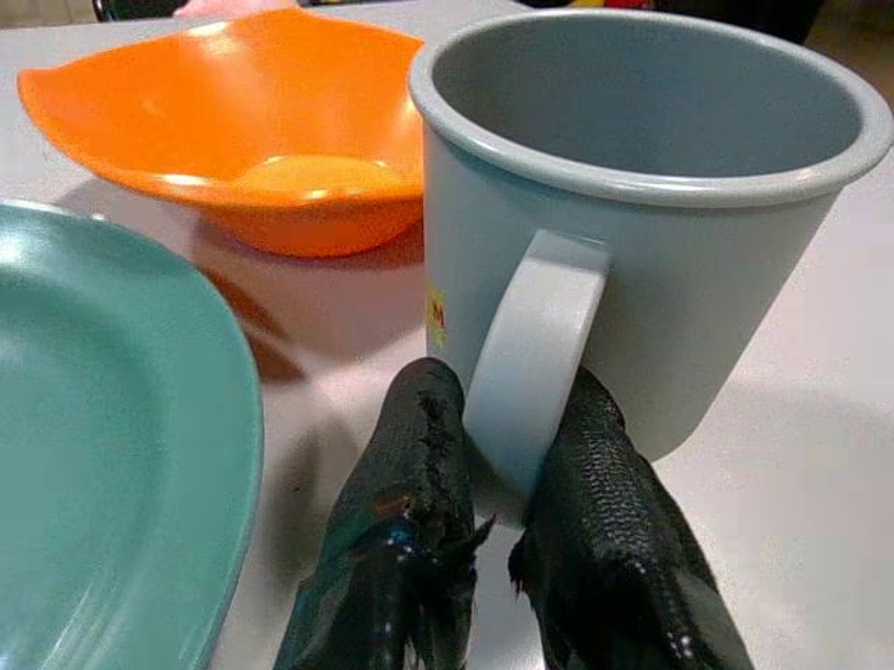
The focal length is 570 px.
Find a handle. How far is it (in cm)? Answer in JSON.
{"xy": [532, 349], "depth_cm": 6.7}
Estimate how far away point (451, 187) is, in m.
0.094
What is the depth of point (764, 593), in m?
0.136
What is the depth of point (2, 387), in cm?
16.3
